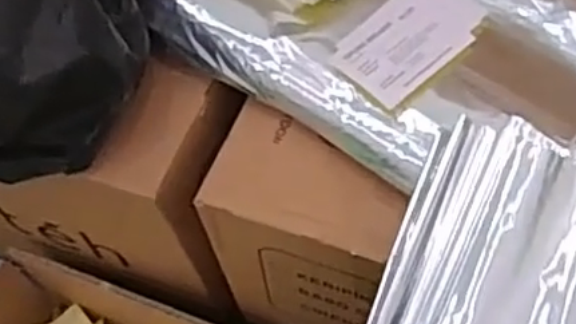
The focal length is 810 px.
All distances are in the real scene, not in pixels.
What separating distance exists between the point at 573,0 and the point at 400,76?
13.6 cm

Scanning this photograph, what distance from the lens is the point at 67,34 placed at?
0.49m

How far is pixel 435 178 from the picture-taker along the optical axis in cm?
46.0

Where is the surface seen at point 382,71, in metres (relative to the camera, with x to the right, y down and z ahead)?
(0.060, -0.057, 0.505)

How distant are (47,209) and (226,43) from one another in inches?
9.77

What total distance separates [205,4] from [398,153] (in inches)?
6.62

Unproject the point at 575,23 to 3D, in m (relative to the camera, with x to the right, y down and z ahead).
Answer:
(0.190, -0.091, 0.513)

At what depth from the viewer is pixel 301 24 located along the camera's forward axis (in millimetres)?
536

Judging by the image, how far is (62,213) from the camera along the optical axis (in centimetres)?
69.5

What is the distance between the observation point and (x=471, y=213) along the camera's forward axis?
454 mm

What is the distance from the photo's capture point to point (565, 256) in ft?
1.48

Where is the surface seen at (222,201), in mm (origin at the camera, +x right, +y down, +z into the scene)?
(-40, 25, 532)

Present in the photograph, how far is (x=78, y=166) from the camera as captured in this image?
0.55 meters

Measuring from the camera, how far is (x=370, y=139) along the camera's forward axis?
0.51m

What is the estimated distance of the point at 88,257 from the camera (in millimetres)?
721
